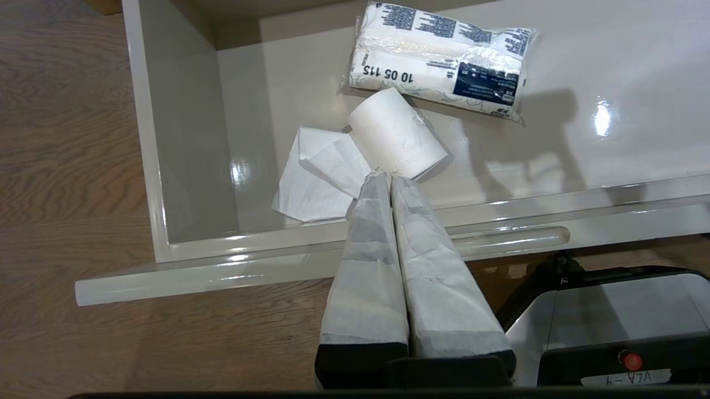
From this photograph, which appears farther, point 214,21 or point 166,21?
point 214,21

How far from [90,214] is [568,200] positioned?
1058 millimetres

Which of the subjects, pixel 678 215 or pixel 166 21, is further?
pixel 166 21

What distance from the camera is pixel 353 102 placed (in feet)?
1.465

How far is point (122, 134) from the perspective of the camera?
0.905 meters

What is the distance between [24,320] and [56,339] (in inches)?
4.25

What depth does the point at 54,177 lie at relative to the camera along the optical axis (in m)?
0.923

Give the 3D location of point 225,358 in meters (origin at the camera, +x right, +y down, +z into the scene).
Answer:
(-0.317, 0.371, 0.871)

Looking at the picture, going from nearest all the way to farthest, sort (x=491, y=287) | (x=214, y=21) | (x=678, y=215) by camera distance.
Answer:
1. (x=678, y=215)
2. (x=214, y=21)
3. (x=491, y=287)

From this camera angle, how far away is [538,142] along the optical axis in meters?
0.428

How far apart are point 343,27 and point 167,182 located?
28.8 cm

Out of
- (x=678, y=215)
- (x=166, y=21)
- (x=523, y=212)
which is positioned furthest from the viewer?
(x=166, y=21)

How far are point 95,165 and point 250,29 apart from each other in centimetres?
71.1

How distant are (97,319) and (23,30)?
2.551 feet

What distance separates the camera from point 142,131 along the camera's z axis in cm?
30.5

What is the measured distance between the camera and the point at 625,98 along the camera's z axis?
418 mm

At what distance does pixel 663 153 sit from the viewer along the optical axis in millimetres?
414

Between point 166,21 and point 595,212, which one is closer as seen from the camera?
point 595,212

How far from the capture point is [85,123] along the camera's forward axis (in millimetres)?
914

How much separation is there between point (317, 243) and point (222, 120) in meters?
0.248

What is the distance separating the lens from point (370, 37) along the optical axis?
40.7cm

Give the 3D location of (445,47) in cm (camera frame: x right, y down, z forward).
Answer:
(9.9, -17.6, 39.3)

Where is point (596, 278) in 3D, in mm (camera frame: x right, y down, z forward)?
(385, 115, 567)
